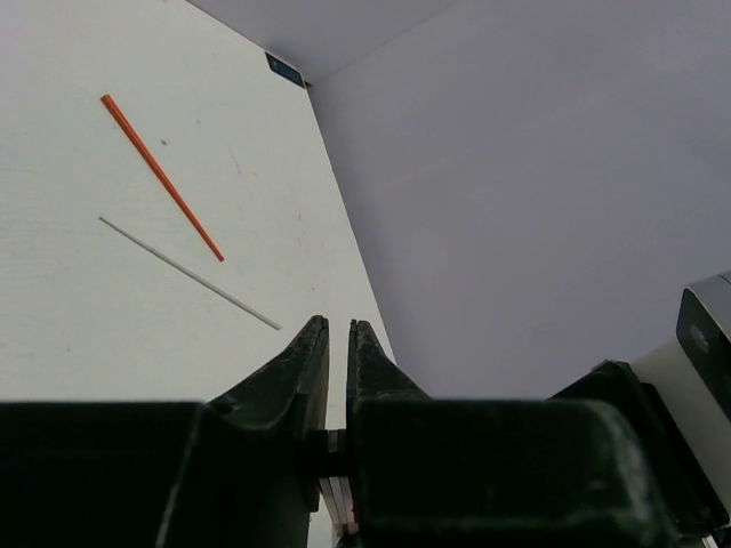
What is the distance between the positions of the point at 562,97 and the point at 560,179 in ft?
0.425

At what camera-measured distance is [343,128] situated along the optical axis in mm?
865

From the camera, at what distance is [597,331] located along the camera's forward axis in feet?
2.333

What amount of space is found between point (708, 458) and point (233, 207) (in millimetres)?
484

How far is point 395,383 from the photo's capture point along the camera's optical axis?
9.0 centimetres

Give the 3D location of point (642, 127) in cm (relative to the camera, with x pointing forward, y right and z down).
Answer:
(66.5, 42.8, -22.7)

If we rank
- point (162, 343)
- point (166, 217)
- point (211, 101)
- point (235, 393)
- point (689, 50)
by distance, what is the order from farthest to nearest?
point (689, 50) → point (211, 101) → point (166, 217) → point (162, 343) → point (235, 393)

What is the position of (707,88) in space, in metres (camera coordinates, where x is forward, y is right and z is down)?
(0.629, 0.497, -0.269)

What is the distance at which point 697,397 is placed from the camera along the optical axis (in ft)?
0.514

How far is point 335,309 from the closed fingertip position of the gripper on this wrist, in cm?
51.7

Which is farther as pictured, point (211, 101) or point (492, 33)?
point (492, 33)

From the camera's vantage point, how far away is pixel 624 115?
674mm

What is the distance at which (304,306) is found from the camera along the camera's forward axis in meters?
0.599

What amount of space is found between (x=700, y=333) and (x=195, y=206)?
444 millimetres

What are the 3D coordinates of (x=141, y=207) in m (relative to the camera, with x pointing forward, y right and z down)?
(0.411, -0.199, -0.066)

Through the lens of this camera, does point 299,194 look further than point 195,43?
Yes

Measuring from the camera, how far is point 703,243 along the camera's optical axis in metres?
0.642

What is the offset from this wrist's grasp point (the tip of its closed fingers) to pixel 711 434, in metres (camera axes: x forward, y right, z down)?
(0.002, 0.126, 0.037)

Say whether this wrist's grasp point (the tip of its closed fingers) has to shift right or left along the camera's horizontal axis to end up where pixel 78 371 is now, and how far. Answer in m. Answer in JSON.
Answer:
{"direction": "left", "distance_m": 0.194}

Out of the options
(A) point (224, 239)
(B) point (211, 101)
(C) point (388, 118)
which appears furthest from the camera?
(C) point (388, 118)

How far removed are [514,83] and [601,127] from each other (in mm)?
154

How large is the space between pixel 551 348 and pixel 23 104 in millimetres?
748

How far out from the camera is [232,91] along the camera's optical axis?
0.601m

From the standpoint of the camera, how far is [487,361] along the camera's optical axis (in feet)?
2.580

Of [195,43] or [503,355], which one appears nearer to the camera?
[195,43]

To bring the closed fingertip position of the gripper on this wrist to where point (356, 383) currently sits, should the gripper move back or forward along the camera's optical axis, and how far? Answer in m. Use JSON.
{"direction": "back", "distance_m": 0.059}

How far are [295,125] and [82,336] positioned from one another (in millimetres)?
513
